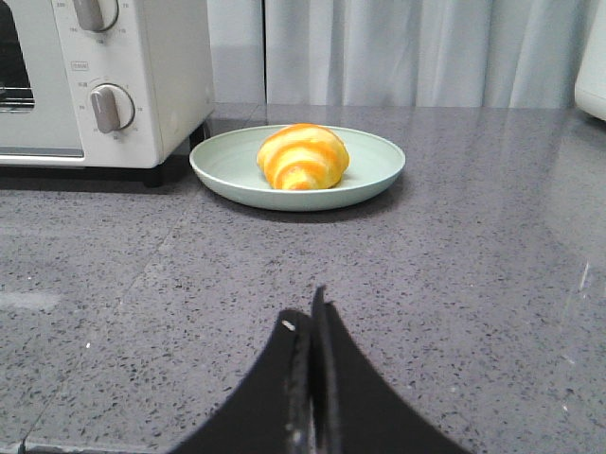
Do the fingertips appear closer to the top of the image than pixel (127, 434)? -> yes
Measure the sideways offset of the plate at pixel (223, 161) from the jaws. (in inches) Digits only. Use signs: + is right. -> -3.2
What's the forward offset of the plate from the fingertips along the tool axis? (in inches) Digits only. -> 13.7
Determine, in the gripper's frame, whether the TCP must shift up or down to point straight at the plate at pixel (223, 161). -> down
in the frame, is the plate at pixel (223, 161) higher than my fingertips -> yes
